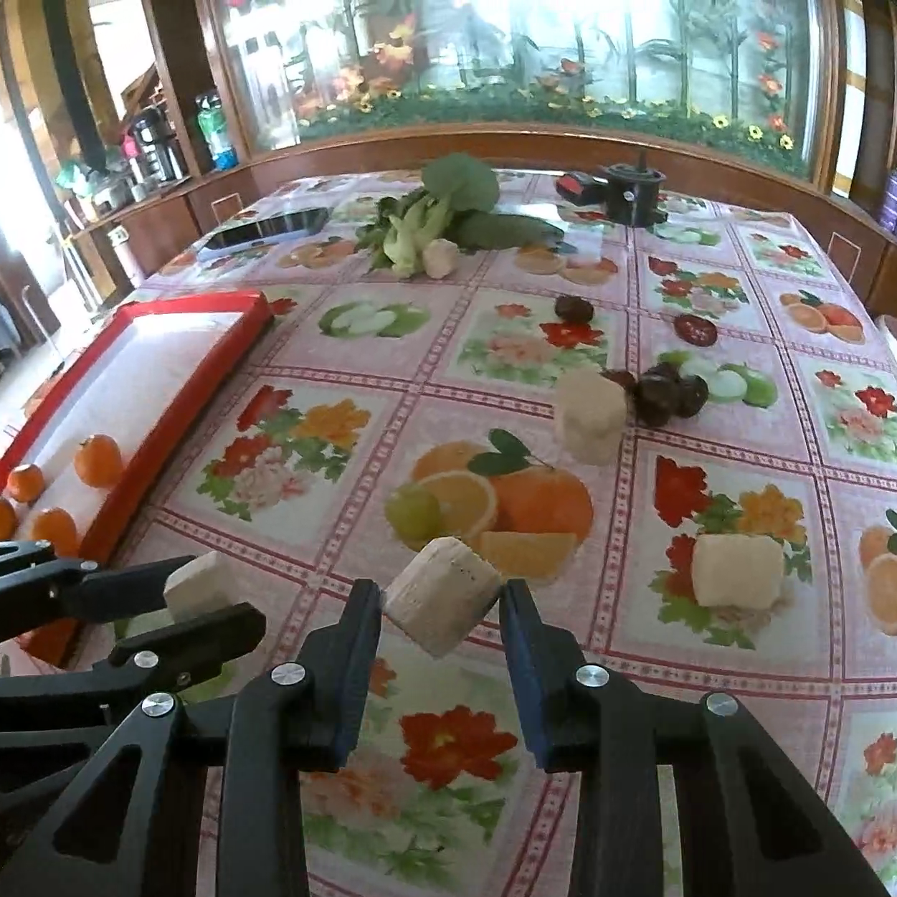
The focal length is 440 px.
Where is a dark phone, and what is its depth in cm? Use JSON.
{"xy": [304, 221], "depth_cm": 44.6}
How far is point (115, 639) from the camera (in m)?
0.175
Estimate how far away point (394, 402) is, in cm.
24.7
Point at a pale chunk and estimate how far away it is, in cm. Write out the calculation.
Location: (447, 587)
Edge pixels: (406, 634), (477, 555)
Size in pixels = sqrt((477 - 406)**2 + (634 - 555)**2) = 106 px
Real size ~ 2.8 cm
Depth = focal length * real size / size in pixels = 440 * 2.8 / 106 = 11.6 cm
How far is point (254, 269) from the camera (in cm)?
40.2
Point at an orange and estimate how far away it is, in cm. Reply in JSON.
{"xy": [97, 457], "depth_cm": 22.1}
